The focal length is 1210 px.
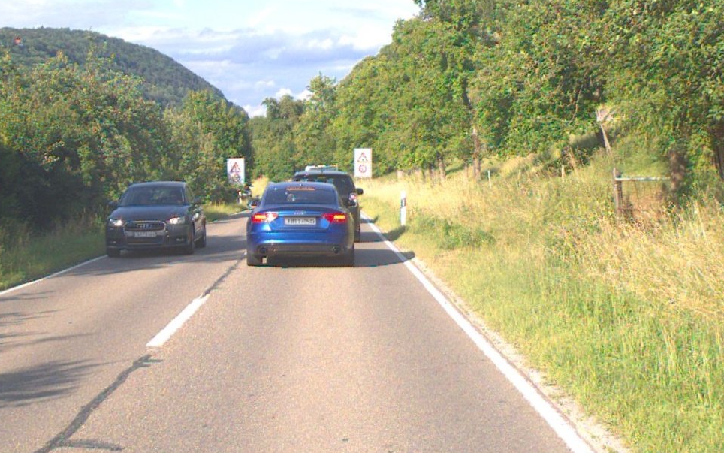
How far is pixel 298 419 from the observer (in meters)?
7.66

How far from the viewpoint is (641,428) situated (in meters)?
7.29

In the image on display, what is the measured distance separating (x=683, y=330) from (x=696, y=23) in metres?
3.83

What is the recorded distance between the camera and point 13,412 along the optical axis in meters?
7.94

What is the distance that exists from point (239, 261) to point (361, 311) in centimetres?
812

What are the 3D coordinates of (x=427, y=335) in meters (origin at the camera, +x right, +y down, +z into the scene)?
(0.64, 1.00, 11.75)

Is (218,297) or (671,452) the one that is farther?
(218,297)

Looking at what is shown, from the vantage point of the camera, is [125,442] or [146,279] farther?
[146,279]

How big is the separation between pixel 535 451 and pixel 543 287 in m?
7.48

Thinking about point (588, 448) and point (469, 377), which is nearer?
point (588, 448)

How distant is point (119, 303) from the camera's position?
14.9m

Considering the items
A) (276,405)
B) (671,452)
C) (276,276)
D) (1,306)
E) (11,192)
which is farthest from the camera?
(11,192)

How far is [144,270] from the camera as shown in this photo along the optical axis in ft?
67.0

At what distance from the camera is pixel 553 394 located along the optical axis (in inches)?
337

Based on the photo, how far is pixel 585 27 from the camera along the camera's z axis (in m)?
13.8

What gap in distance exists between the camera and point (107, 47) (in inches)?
1864

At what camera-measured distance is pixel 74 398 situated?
839cm

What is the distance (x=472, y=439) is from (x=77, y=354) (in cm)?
455

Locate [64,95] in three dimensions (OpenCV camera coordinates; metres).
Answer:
(-11.48, -4.83, 46.65)

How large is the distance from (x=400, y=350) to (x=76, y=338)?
3.17 m

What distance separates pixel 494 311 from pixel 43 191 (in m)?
26.3

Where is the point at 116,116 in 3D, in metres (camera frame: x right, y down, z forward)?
(-9.09, -3.89, 44.82)

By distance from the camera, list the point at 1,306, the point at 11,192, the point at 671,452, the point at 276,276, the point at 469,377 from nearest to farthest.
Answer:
the point at 671,452 < the point at 469,377 < the point at 1,306 < the point at 276,276 < the point at 11,192
